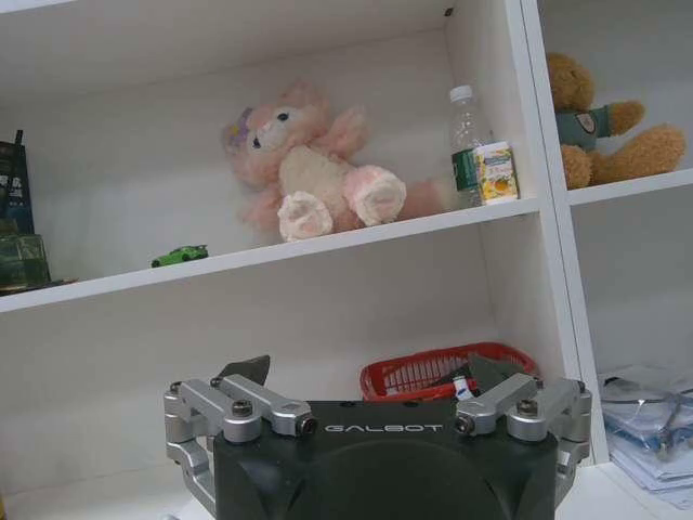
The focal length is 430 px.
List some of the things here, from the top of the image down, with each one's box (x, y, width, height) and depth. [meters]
brown teddy bear: [548, 53, 137, 137], 0.550 m
pink plush toy: [223, 81, 236, 159], 0.642 m
clear plastic bottle: [449, 86, 44, 122], 0.609 m
yellow white small box: [474, 142, 44, 63], 0.557 m
dark box: [0, 142, 35, 92], 0.718 m
green toy car: [151, 245, 58, 23], 0.586 m
red plastic basket: [361, 342, 178, 60], 0.754 m
clear plastic bag: [601, 366, 92, 93], 0.542 m
white paper stack: [609, 434, 84, 76], 0.467 m

